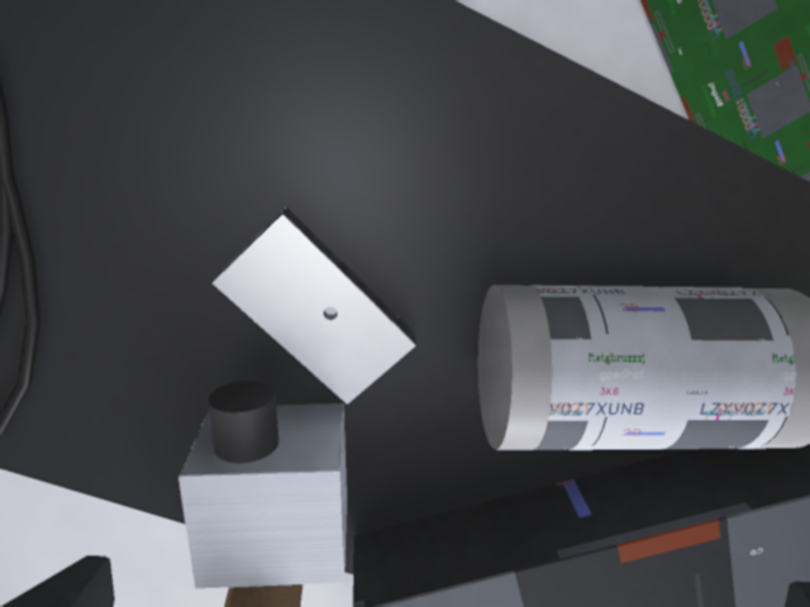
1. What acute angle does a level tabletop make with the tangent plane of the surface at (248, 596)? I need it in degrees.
90°
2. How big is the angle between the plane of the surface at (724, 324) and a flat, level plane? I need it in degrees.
55°
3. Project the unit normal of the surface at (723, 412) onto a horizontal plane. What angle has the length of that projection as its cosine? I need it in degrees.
86°
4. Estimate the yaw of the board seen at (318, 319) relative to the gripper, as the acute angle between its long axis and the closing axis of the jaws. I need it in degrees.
46°
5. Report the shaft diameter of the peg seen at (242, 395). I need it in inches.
1.1 in
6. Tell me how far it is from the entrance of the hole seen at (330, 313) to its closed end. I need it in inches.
0.3 in
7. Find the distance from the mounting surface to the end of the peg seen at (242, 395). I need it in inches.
0.9 in
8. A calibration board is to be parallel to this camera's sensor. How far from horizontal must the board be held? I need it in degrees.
21°
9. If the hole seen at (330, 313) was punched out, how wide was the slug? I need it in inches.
0.3 in
